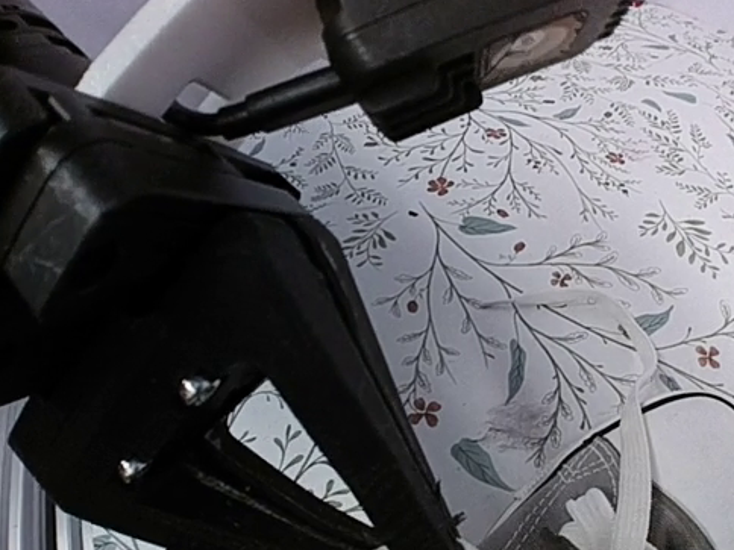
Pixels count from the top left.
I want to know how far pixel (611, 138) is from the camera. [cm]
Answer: Somewhere near 34.2 centimeters.
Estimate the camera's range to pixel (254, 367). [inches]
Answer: Close to 3.0 inches.
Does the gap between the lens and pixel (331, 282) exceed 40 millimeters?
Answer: Yes
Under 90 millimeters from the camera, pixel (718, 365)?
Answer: No
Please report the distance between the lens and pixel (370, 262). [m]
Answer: I'd say 0.293 meters.
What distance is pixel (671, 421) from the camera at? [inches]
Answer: Its depth is about 5.9 inches.
